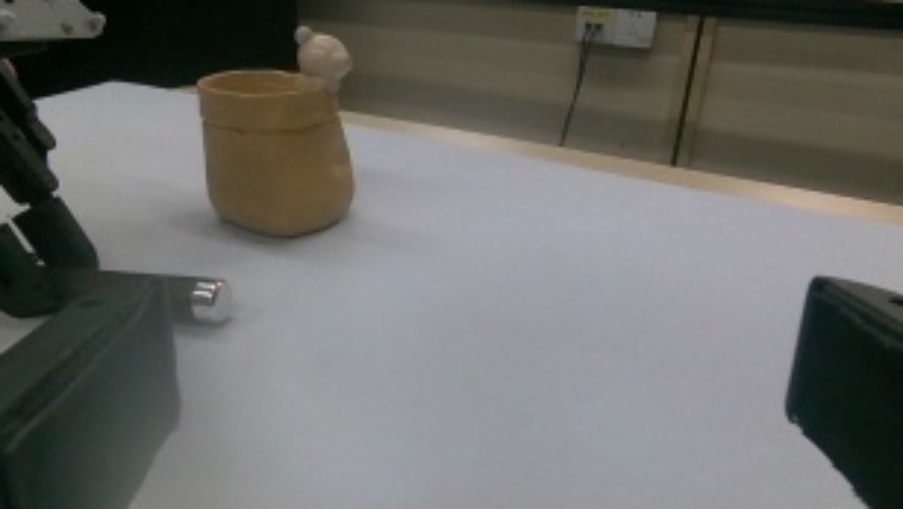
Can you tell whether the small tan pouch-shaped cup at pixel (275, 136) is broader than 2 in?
yes
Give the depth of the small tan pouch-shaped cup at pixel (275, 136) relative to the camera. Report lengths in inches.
12.8
